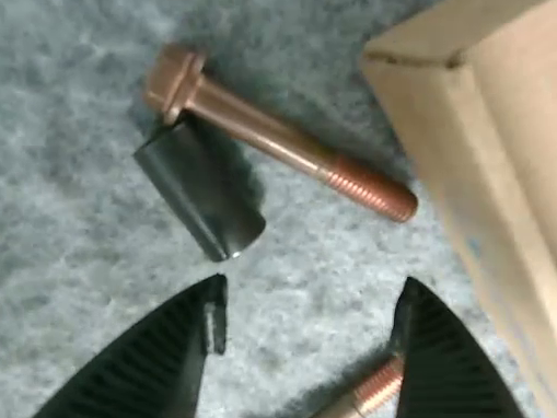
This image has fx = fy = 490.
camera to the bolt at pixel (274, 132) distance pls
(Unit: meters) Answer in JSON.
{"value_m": 0.118}

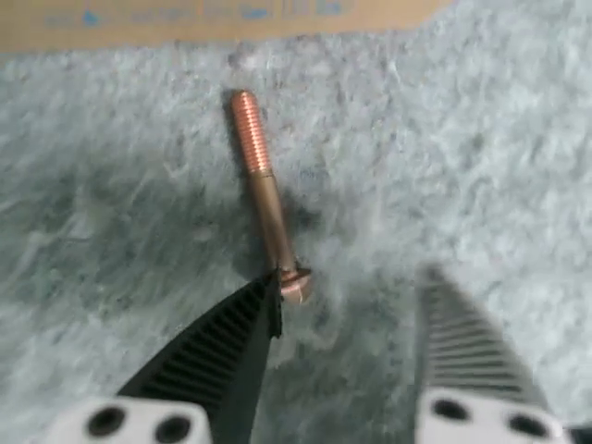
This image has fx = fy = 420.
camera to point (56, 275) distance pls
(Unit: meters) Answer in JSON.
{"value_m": 0.144}

